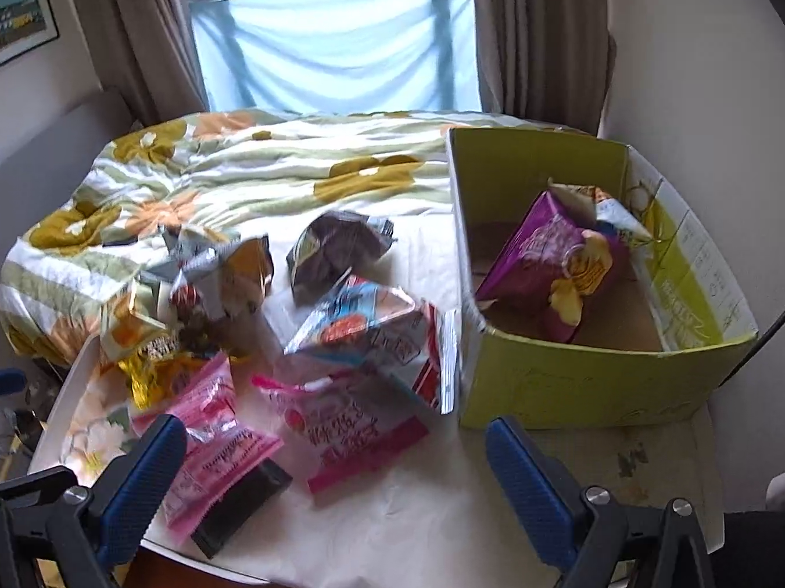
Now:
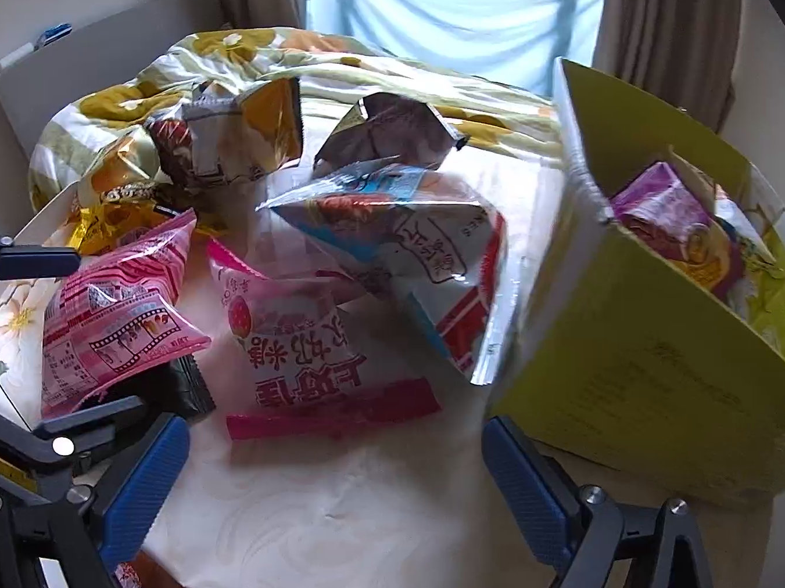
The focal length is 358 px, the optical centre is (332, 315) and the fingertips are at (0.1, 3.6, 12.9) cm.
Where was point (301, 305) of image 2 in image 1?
[330, 400]
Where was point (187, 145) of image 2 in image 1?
[199, 303]
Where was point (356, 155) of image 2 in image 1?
[320, 274]
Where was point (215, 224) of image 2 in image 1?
[234, 352]
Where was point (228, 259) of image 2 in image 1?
[268, 384]
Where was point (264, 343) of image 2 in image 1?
[316, 430]
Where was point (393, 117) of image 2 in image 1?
[337, 236]
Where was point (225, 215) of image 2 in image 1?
[238, 342]
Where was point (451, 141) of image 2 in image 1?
[385, 248]
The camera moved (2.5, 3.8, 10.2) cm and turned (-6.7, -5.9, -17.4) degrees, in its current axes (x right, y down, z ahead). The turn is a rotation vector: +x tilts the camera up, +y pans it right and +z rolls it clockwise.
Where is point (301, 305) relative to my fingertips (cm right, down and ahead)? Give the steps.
Same point in image 1: (330, 400)
Lens distortion: small
Corrected for the turn = (330, 400) rotated by (6.7, 5.9, 17.4) degrees = (347, 359)
Disparity in y = 359 - 305 = 54 px
Pixels from centre = 359 - 315 = 44 px
Depth = (focal length * move down - pixels from centre * move ahead) / disparity = (358 * 3.8 - 44 * 10.2) / 54 = (1360.4 - 448.8) / 54 = 911.6 / 54 = 16.9 cm
Right of the camera = (x - centre x) * depth / focal length = (301 - 332) * 16.9 / 358 = -1.5 cm
Down from the camera = (y - centre y) * depth / focal length = (305 - 315) * 16.9 / 358 = -0.5 cm
Offset = (right, down, depth) - fingertips = (-1.5, -0.5, 16.9) - (0.1, 3.6, 12.9) = (-1.6, -4.1, 4.0) cm
Between the fingers? no
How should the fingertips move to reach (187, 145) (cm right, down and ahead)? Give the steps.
Same point in image 1: (199, 303)
Lens distortion: too large to triangulate
Estimated depth: about 21.1 cm
Right of the camera: about -9.9 cm
Down from the camera: about -11.7 cm
Offset = (right, down, depth) - fingertips = (-9.9, -11.7, 21.1) - (0.1, 3.6, 12.9) = (-10.0, -15.3, 8.2) cm
Between the fingers? no
